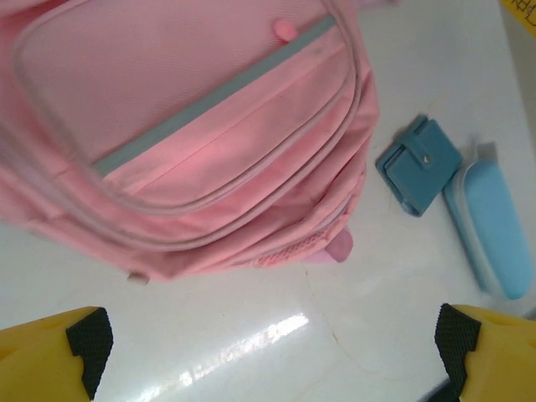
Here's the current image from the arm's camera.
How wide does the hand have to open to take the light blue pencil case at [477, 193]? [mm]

72mm

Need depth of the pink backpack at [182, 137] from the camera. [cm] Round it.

21cm

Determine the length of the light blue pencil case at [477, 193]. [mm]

179mm

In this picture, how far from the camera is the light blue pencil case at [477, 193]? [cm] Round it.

38cm

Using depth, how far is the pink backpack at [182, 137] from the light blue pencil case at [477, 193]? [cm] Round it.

35cm

